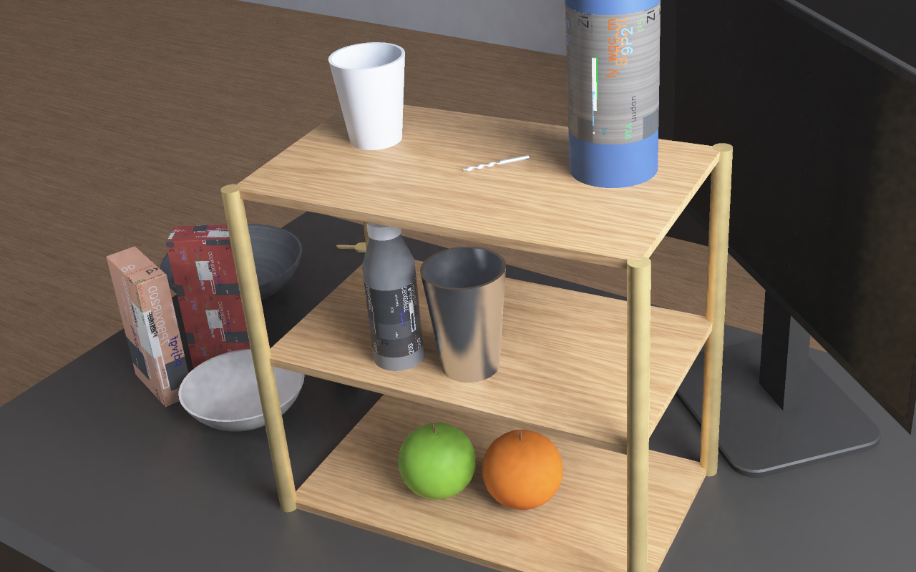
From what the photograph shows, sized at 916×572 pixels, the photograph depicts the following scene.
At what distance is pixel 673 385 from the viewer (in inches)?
42.76

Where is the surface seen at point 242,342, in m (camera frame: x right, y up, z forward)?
(-0.255, -0.067, 1.453)

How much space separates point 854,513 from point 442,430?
413mm

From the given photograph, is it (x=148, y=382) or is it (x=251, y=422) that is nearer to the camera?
(x=251, y=422)

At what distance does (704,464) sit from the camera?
1.26 m

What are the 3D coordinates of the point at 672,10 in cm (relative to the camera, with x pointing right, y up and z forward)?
(55.6, 71.6, 318.0)

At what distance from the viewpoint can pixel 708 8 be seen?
1288mm

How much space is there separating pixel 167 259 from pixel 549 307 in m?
0.65

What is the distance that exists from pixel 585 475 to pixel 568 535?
3.57 inches

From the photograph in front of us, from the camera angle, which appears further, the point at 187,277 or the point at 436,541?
the point at 187,277

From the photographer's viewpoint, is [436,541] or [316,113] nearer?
[436,541]

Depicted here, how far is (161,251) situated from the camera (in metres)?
3.67

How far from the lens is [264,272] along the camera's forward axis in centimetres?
168.5

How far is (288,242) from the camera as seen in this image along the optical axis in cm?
168.0

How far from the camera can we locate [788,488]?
4.060 feet

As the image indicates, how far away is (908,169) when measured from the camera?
99.3 cm

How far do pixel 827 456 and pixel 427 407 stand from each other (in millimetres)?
434
